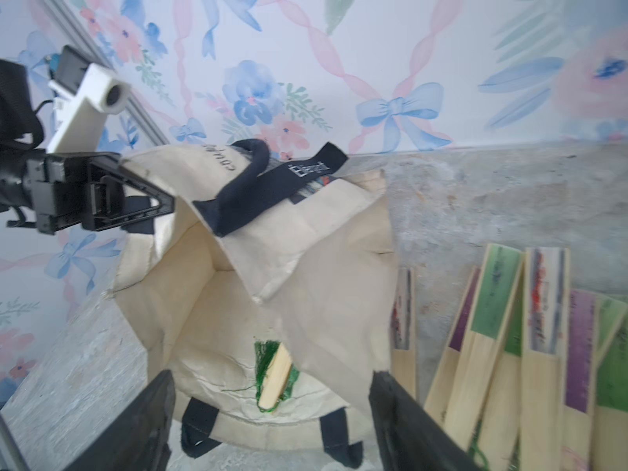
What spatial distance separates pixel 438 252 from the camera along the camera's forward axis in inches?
16.34

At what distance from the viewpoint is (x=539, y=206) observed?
1.365 ft

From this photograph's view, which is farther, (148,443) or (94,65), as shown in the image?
(94,65)

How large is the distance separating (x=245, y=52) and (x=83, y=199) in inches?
17.47

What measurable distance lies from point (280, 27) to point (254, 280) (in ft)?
1.55

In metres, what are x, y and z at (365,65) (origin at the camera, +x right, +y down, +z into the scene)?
(0.087, -0.280, 0.482)

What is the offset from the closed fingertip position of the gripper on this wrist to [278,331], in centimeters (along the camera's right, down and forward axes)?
(-1.8, 2.2, 11.8)

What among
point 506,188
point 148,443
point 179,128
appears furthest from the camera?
point 179,128

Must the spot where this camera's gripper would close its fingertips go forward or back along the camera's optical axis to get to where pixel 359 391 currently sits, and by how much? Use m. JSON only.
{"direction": "forward", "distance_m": 0.130}

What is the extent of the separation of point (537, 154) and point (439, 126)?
0.491 ft

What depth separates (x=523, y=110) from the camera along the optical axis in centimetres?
46.1

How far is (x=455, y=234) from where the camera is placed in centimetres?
42.5

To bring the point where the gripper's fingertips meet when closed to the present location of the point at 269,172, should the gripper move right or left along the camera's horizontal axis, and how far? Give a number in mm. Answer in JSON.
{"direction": "left", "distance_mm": 39}

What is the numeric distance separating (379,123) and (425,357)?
40.6 centimetres

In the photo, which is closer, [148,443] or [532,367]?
[148,443]

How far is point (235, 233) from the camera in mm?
220

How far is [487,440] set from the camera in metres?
0.27

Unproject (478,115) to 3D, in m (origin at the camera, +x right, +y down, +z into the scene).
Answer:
(0.273, -0.189, 0.486)

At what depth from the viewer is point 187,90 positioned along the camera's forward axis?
0.65 m

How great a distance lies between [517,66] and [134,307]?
595mm

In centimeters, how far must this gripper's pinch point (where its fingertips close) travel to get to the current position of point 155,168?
22.3

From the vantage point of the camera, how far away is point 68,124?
0.718ft

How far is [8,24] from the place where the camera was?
0.51 m

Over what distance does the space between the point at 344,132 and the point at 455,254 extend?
326 mm

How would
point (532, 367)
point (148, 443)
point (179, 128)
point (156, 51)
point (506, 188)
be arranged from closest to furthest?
point (148, 443) < point (532, 367) < point (506, 188) < point (156, 51) < point (179, 128)

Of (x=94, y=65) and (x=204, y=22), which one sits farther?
(x=204, y=22)

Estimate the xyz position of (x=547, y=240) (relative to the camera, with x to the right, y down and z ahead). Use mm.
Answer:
(300, 6, 386)
